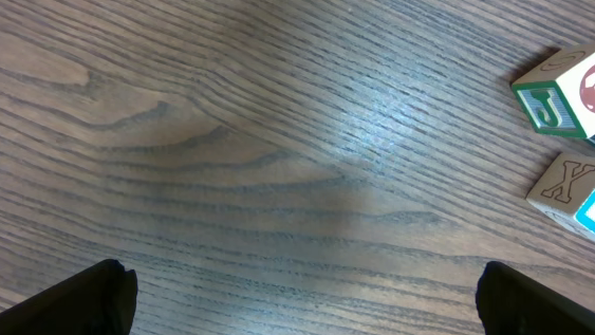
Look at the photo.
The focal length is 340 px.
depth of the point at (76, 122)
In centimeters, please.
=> 16.4 cm
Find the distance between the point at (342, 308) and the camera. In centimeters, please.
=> 18.2 cm
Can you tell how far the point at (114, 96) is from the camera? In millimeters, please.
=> 162 mm
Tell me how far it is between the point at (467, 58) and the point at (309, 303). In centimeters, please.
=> 14.6 cm
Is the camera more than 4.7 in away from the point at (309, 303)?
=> Yes
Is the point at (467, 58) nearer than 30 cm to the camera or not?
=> Yes
